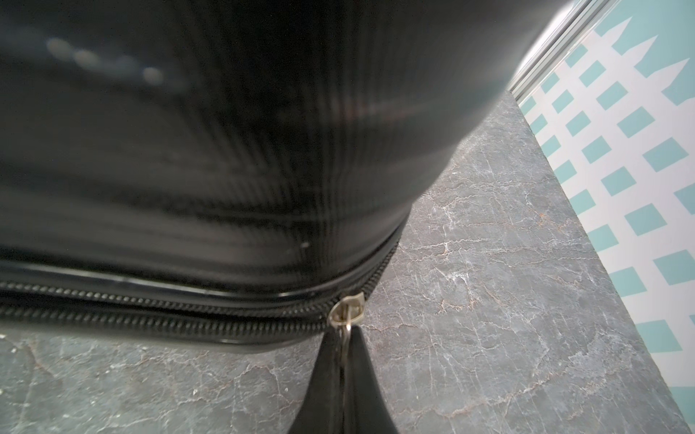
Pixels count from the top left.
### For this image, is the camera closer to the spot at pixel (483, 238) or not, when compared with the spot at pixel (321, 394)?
no

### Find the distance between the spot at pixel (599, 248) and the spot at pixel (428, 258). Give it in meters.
My estimate is 0.31 m.

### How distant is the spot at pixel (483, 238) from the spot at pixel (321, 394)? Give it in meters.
Around 0.27 m.

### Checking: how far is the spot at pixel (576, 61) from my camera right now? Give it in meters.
Approximately 0.45 m.

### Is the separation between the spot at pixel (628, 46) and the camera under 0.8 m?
yes

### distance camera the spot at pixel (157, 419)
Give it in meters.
Looks like 0.13 m.

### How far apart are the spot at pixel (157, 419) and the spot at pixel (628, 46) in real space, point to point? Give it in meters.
Estimated: 0.68 m.

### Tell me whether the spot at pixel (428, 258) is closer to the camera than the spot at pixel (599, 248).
yes

